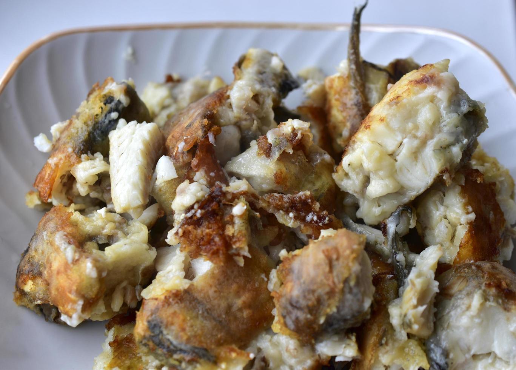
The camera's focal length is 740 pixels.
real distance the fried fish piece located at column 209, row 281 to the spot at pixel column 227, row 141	69 millimetres
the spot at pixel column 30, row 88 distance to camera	390 millimetres
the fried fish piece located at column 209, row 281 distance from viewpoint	281 millimetres
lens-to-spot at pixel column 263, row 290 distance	285 millimetres
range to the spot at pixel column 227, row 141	322 millimetres
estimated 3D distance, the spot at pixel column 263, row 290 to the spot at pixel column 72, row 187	106 millimetres
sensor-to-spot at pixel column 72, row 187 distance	333 millimetres
